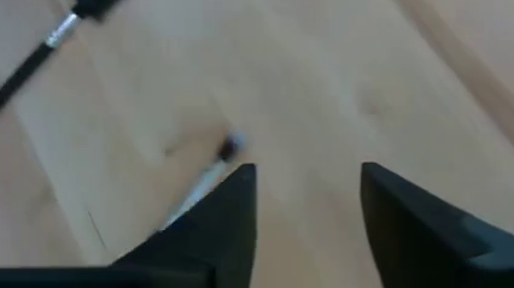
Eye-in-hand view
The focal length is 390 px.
### To protect a centred gripper from the silver ferrule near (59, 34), on which side should a bumper pad go, right or left?
left

### If the image were rotated 180 degrees, which side would the silver ferrule be on, right or left?
right

